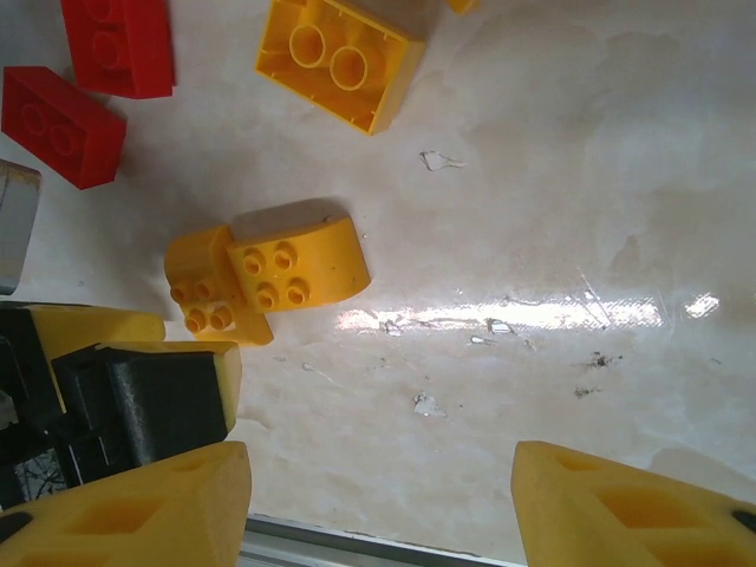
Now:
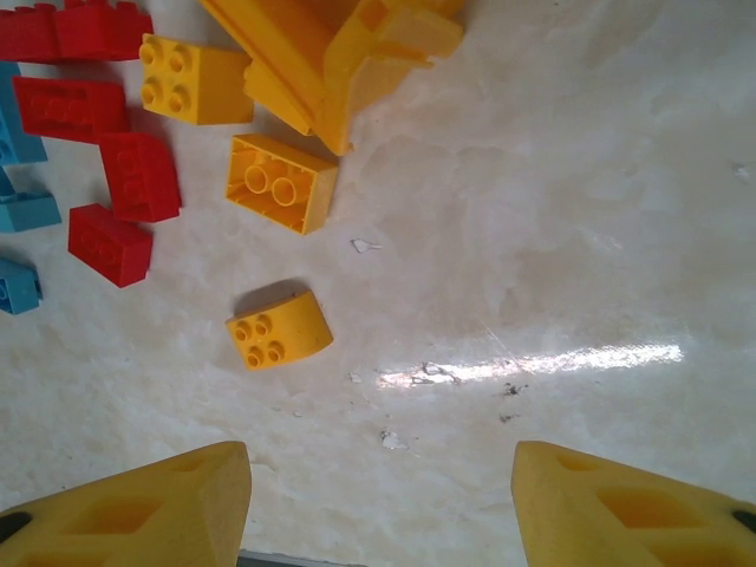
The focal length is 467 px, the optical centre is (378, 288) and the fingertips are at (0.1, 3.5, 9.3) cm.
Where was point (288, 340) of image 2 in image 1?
[316, 278]
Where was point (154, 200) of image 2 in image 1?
[139, 66]
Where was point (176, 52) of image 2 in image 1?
out of view
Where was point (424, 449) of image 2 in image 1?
[467, 418]
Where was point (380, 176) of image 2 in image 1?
[484, 64]
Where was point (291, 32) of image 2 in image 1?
out of view
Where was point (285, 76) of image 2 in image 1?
out of view
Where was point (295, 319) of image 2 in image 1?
[329, 252]
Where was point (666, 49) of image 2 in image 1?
out of view
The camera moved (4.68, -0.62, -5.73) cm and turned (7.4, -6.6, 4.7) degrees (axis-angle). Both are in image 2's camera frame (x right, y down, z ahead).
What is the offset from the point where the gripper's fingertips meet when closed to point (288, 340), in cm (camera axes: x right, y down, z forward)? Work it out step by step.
Same point in image 1: (316, 278)
Lens distortion: small
Without the rotation = (316, 278) rotated by (-7.4, 6.6, -4.7) degrees = (372, 341)
Parallax in x = 372 - 288 = 84 px
Pixels from centre = 372 - 378 = -6 px
Depth = (focal length * move right - pixels from centre * move ahead) / parallax = (467 * 4.68 - (-6) * (-5.73)) / 84 = (2185.56 - 34.38) / 84 = 2151.18 / 84 = 25.6 cm
Right of the camera = (x - centre x) * depth / focal length = (288 - 378) * 25.6 / 467 = -4.9 cm
Down from the camera = (y - centre y) * depth / focal length = (340 - 288) * 25.6 / 467 = 2.9 cm
From the fingertips = (right, down, depth) - fingertips = (-4.9, 2.9, 25.6) - (0.1, 3.5, 9.3) = (-5.0, -0.6, 16.3) cm
Between the fingers? no
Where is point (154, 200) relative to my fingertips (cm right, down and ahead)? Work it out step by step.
Same point in image 1: (139, 66)
Lens distortion: small
Without the rotation = (139, 66) rotated by (-7.4, 6.6, -4.7) degrees = (199, 161)
Parallax in x = 199 - 154 = 45 px
Pixels from centre = 199 - 378 = -179 px
Depth = (focal length * move right - pixels from centre * move ahead) / parallax = (467 * 4.68 - (-179) * (-5.73)) / 45 = (2185.56 - 1025.67) / 45 = 1159.89 / 45 = 25.8 cm
Right of the camera = (x - centre x) * depth / focal length = (154 - 378) * 25.8 / 467 = -12.4 cm
Down from the camera = (y - centre y) * depth / focal length = (200 - 288) * 25.8 / 467 = -4.9 cm
From the fingertips = (right, down, depth) - fingertips = (-12.4, -4.9, 25.8) - (0.1, 3.5, 9.3) = (-12.5, -8.4, 16.5) cm
Between the fingers? no
